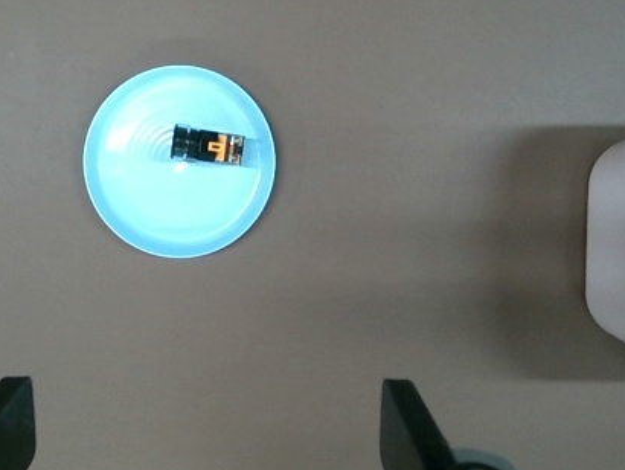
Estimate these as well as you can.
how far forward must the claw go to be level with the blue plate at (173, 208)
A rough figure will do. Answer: Estimated 42cm.
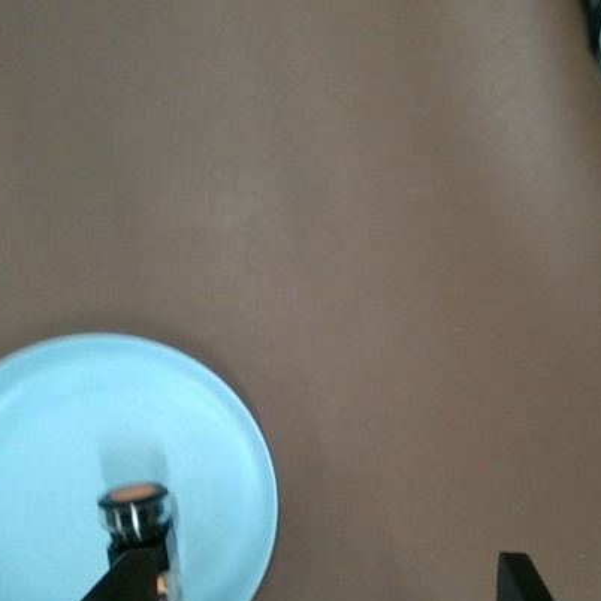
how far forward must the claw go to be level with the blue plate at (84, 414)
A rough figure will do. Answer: Estimated 16cm.
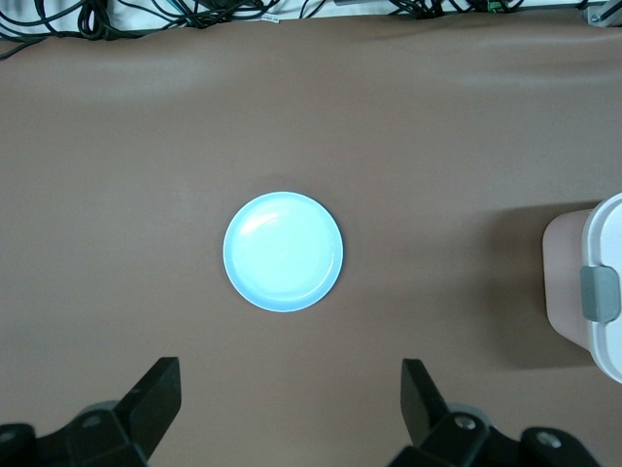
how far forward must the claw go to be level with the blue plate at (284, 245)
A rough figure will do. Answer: Estimated 43cm.
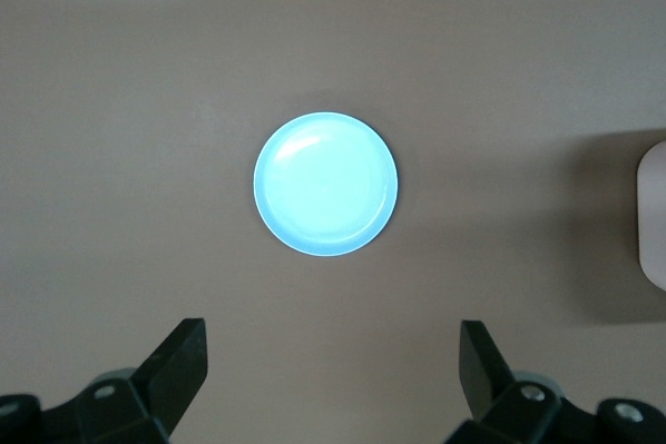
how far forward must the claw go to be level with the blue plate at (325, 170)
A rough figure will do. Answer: Estimated 40cm.
